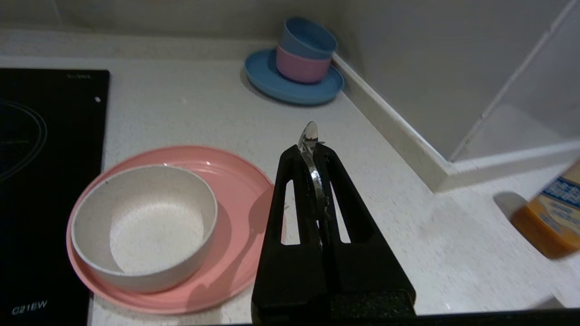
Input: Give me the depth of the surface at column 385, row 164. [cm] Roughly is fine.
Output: Maybe 48 cm.
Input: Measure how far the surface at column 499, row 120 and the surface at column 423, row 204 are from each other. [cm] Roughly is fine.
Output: 15 cm
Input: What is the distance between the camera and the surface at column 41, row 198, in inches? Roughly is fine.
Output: The surface at column 41, row 198 sits about 12 in away.
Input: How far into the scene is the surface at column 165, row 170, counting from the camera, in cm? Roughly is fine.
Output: Close to 30 cm.
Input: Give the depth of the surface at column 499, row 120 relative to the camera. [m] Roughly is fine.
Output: Looks like 0.40 m.
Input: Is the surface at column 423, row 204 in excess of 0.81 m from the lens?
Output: no
